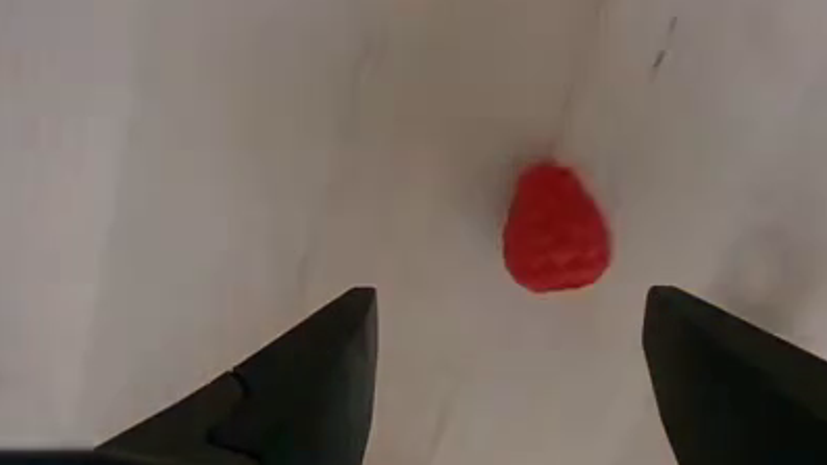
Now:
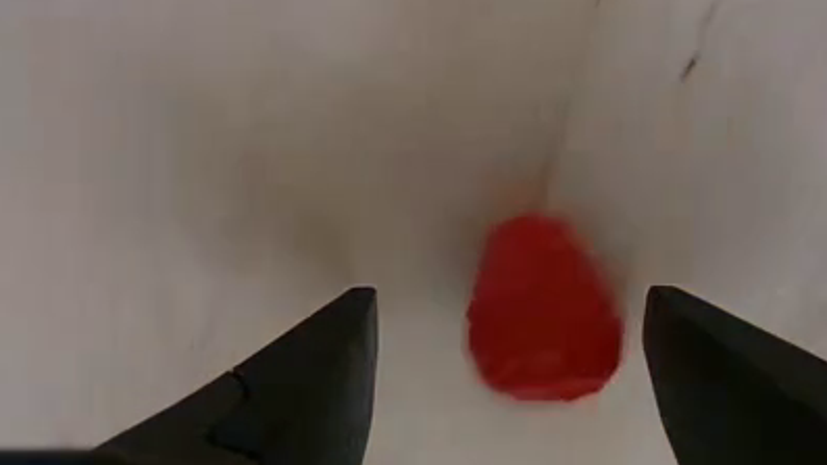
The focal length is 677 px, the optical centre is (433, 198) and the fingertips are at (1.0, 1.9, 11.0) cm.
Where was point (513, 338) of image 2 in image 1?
[535, 249]
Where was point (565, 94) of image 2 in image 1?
[571, 78]
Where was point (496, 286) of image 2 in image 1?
[522, 215]
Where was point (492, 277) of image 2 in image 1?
[518, 208]
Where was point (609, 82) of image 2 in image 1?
[602, 70]
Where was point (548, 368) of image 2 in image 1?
[559, 264]
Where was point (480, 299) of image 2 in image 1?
[510, 223]
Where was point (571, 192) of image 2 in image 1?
[575, 145]
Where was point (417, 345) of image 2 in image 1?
[462, 256]
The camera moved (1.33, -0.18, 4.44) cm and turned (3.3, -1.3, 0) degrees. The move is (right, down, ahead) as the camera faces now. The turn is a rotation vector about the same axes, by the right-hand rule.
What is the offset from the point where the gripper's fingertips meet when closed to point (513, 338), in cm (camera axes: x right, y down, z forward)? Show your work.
In image 1: (535, 249)
Lens distortion: small
Without the rotation = (535, 249) rotated by (-3.3, 1.3, 0) degrees = (551, 289)
Shift in y = 289 − 338 = -49 px
Pixels from centre = 289 − 198 = 91 px
Depth = (focal length × move down − pixels from centre × move ahead) / shift = (677 × (-0.18) − 91 × 4.44) / (-49) = (-121.86 − 404.04) / (-49) = -525.9 / (-49) = 10.7 cm
Right of the camera = (x − centre x) × depth / focal length = (513 − 433) × 10.7 / 677 = 1.3 cm
Down from the camera = (y − centre y) × depth / focal length = (338 − 198) × 10.7 / 677 = 2.2 cm
Offset = (right, down, depth) − fingertips = (1.3, 2.2, 10.7) − (1.0, 1.9, 11.0) = (0.3, 0.3, -0.3) cm
Between the fingers? yes
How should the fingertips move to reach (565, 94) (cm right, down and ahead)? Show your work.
In image 1: (571, 78)
Lens distortion: small
Without the rotation = (571, 78) rotated by (-3.3, 1.3, 0) degrees = (586, 117)
Shift in y = 117 − 94 = 23 px
Pixels from centre = 117 − 198 = -81 px
Depth = (focal length × move down − pixels from centre × move ahead) / shift = (677 × (-0.18) − (-81) × 4.44) / 23 = (-121.86 − (-359.64)) / 23 = 237.78 / 23 = 10.3 cm
Right of the camera = (x − centre x) × depth / focal length = (565 − 433) × 10.3 / 677 = 2.0 cm
Down from the camera = (y − centre y) × depth / focal length = (94 − 198) × 10.3 / 677 = -1.6 cm
Offset = (right, down, depth) − fingertips = (2.0, -1.6, 10.3) − (1.0, 1.9, 11.0) = (1.0, -3.5, -0.7) cm
Between the fingers? no
